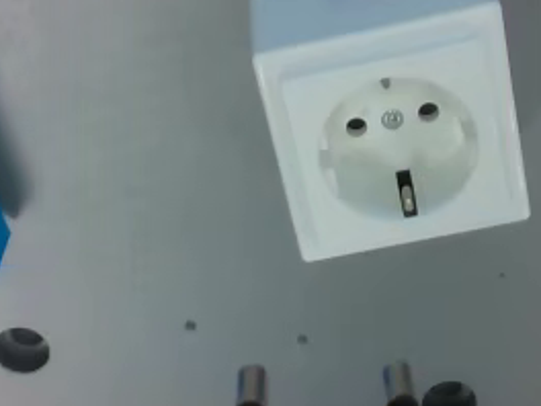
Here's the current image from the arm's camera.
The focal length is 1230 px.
Question: Between the spot at pixel (404, 222) and the spot at pixel (216, 310), how much farther out is the latter?
Answer: Around 0.073 m deeper.

Question: Between the spot at pixel (449, 160) and the spot at pixel (214, 343), how much farther out is the latter?
Answer: Around 0.077 m deeper.

Question: Between the spot at pixel (72, 83) and the spot at pixel (474, 402), how much farther out is the latter?
Answer: Around 0.055 m deeper.

